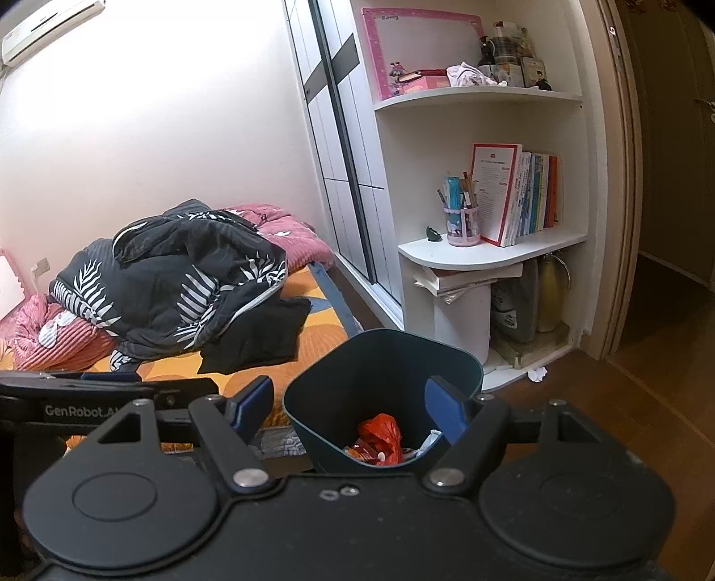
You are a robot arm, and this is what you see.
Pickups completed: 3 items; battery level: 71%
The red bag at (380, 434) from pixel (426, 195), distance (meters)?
Approx. 0.699 metres
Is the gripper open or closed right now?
The gripper is open, with its two blue-padded fingers apart.
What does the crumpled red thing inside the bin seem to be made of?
It seems to be made of thin plastic.
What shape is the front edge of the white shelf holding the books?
Its front edge is curved and rounded.
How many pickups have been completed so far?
3 items
